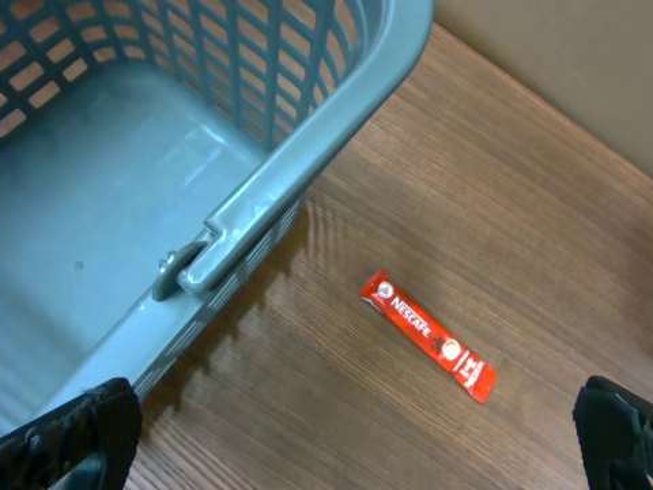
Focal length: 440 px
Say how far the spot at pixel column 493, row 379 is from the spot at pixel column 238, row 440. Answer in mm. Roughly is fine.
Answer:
241 mm
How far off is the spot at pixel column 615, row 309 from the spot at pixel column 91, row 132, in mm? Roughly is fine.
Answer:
551 mm
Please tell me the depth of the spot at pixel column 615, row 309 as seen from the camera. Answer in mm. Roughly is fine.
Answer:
444 mm
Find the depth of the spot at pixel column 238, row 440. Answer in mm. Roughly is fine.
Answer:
388 mm
